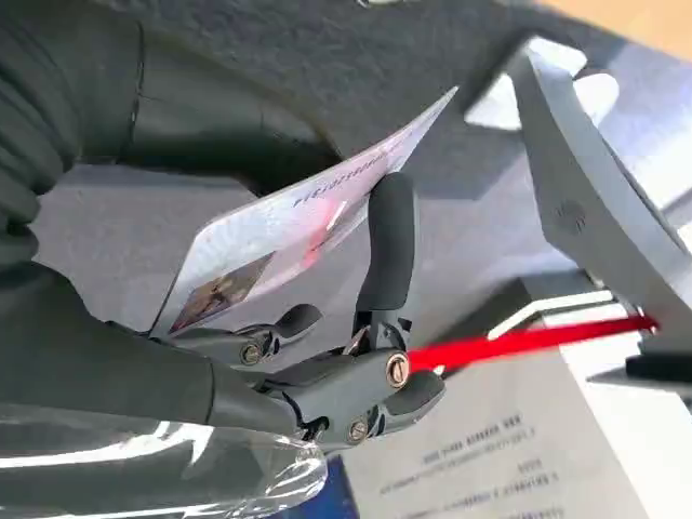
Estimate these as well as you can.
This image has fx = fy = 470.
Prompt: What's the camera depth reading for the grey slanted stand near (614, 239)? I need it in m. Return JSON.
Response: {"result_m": 1.14}

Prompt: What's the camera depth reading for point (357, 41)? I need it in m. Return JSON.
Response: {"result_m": 1.17}

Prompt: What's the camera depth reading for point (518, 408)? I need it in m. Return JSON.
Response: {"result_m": 3.17}

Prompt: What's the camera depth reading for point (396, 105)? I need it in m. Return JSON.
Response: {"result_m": 1.41}

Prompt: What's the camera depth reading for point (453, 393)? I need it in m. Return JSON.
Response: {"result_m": 3.65}

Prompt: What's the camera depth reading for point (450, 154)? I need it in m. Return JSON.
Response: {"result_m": 1.72}

